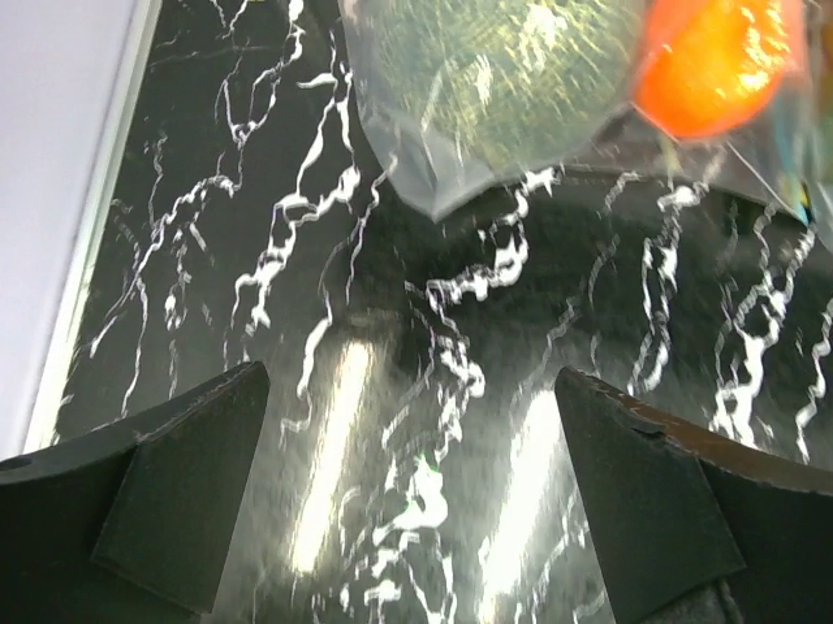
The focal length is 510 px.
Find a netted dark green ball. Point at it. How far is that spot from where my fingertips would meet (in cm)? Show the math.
Where the fingertips would meet: pixel (411, 382), depth ~ 14.9 cm
Netted dark green ball: pixel (516, 78), depth ~ 19.2 cm
Forward = object depth - fingertip depth = 19.2 - 14.9 = 4.3 cm
Right of the fingertips ~ 3.9 cm
Down from the fingertips ~ -11.0 cm
Total distance = sqrt(forward**2 + right**2 + down**2) = sqrt(4.3**2 + 3.9**2 + (-11.0)**2) = 12.4 cm
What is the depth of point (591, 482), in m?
0.12
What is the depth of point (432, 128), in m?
0.21
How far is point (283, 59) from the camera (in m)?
0.30
